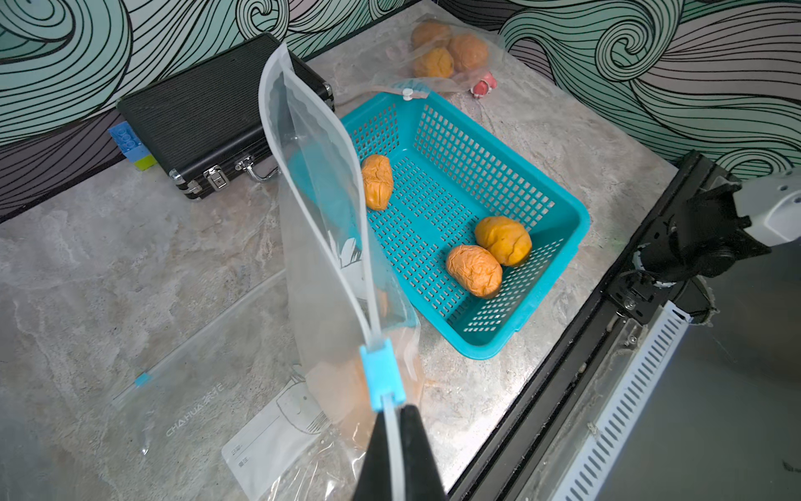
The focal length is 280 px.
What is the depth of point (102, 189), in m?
0.47
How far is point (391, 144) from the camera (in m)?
0.52
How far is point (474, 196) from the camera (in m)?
0.49
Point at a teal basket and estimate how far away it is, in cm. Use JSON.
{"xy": [463, 180], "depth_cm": 49.0}
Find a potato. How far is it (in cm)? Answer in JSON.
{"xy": [471, 265], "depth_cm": 39.9}
